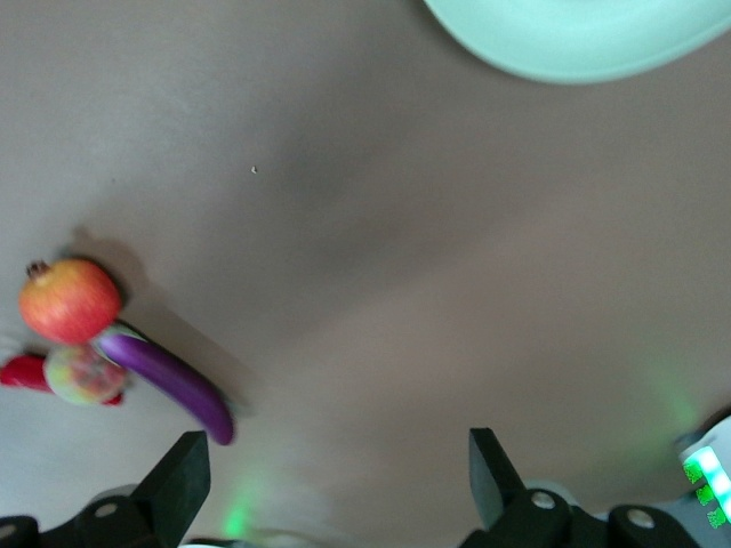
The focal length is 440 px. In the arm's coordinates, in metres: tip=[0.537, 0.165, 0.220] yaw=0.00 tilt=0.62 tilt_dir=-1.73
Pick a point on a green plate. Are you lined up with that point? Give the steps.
Green plate: at (583, 34)
Spot straight below the gripper: (382, 161)
Error right in the image ≈ 0.114 m
Error up in the image ≈ 0.090 m
Image right, in the arm's axes = (cos(yaw), sin(yaw)) = (cos(0.00), sin(0.00)) = (1.000, 0.000)
Image up, in the arm's axes = (-sin(yaw), cos(yaw)) = (0.000, 1.000)
Move = error right · image right + error up · image up = 0.114 · (1.000, 0.000) + 0.090 · (0.000, 1.000) = (0.114, 0.090) m
Goal = tip + move = (0.537, 0.165) + (0.114, 0.090) = (0.651, 0.255) m
Distance to move = √(0.114² + 0.090²) = 0.145 m
Lined up (within 0.02 m)? 0.145 ≥ 0.02, so no
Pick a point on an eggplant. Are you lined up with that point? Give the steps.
Eggplant: at (171, 384)
Spot straight below the gripper: (382, 161)
Error right in the image ≈ -0.228 m
Error up in the image ≈ -0.257 m
Image right, in the arm's axes = (cos(yaw), sin(yaw)) = (cos(0.00), sin(0.00)) = (1.000, 0.000)
Image up, in the arm's axes = (-sin(yaw), cos(yaw)) = (0.000, 1.000)
Move = error right · image right + error up · image up = -0.228 · (1.000, 0.000) + (-0.257) · (0.000, 1.000) = (-0.228, -0.257) m
Goal = tip + move = (0.537, 0.165) + (-0.228, -0.257) = (0.309, -0.092) m
Distance to move = √((-0.228)² + (-0.257)²) = 0.344 m
Lined up (within 0.02 m)? 0.344 ≥ 0.02, so no
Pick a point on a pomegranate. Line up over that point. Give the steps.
Pomegranate: at (69, 300)
Spot straight below the gripper: (382, 161)
Error right in the image ≈ -0.264 m
Error up in the image ≈ -0.110 m
Image right, in the arm's axes = (cos(yaw), sin(yaw)) = (cos(0.00), sin(0.00)) = (1.000, 0.000)
Image up, in the arm's axes = (-sin(yaw), cos(yaw)) = (0.000, 1.000)
Move = error right · image right + error up · image up = -0.264 · (1.000, 0.000) + (-0.110) · (0.000, 1.000) = (-0.264, -0.110) m
Goal = tip + move = (0.537, 0.165) + (-0.264, -0.110) = (0.273, 0.055) m
Distance to move = √((-0.264)² + (-0.110)²) = 0.286 m
Already lined up (within 0.02 m)? 0.286 ≥ 0.02, so no
